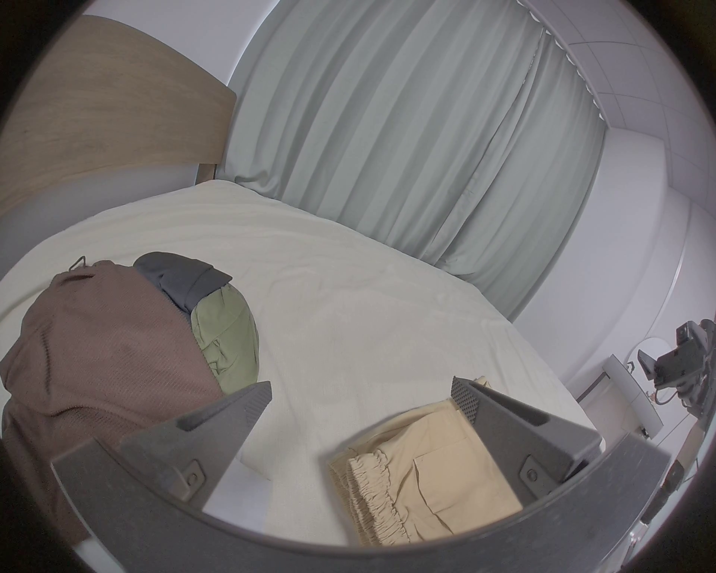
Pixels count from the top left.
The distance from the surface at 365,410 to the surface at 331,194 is 105.4 cm.
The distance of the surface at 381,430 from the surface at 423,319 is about 37.5 cm.
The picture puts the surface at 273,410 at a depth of 18.2 cm.
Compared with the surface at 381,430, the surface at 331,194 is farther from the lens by 83.1 cm.
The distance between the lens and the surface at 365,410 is 22.8 cm.
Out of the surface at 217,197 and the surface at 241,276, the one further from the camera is the surface at 217,197.
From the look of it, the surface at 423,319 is 52.1 cm from the camera.
